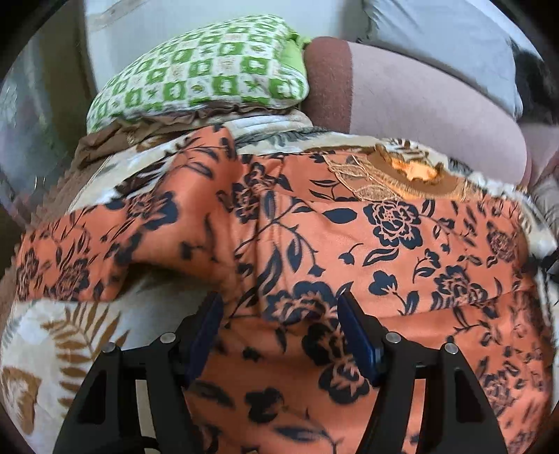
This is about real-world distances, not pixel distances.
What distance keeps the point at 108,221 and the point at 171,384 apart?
236mm

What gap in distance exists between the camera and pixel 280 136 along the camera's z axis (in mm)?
307

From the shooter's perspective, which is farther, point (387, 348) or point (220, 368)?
point (220, 368)

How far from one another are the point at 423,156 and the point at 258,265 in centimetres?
36.6

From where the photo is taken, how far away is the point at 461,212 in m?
0.206

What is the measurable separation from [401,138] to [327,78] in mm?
197

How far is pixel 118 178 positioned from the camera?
9.50 inches

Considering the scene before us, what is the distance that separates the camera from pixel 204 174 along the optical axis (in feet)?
0.477

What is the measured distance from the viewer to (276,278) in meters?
0.156

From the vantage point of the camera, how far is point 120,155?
0.289 m

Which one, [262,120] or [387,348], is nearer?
[387,348]

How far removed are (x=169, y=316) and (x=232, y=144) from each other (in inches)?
6.84

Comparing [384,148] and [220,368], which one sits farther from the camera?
[384,148]

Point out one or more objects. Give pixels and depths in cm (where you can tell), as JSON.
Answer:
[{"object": "leaf-print blanket", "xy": [70, 334]}, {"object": "orange floral garment", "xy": [349, 238], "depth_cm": 18.3}]

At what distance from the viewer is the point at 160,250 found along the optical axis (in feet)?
0.341

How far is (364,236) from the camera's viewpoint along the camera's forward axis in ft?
0.607

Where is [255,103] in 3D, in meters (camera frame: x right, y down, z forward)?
(-0.037, -0.223, 0.297)

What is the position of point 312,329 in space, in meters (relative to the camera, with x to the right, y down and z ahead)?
(0.022, 0.060, 0.135)
